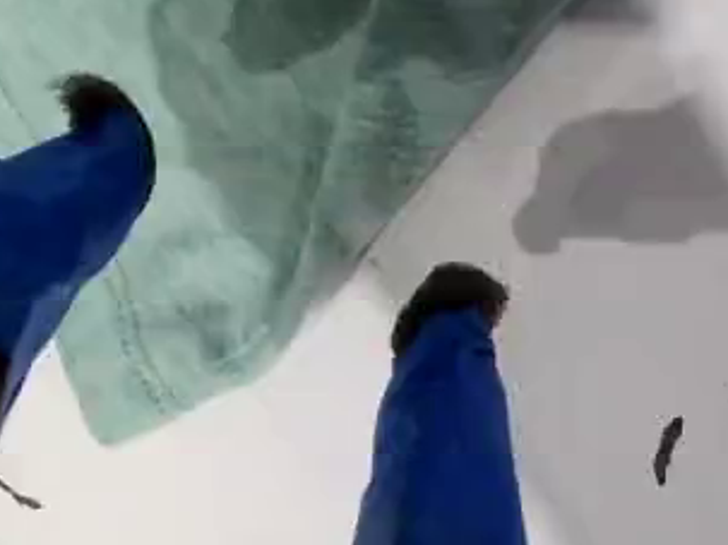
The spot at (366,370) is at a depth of 18 centimeters.
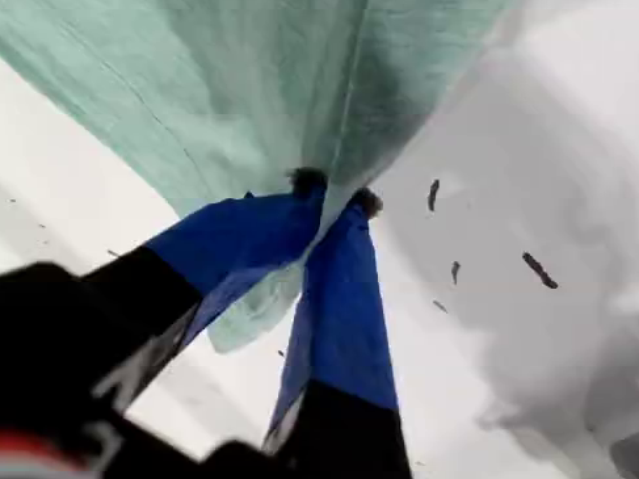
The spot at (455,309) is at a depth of 21 centimeters.
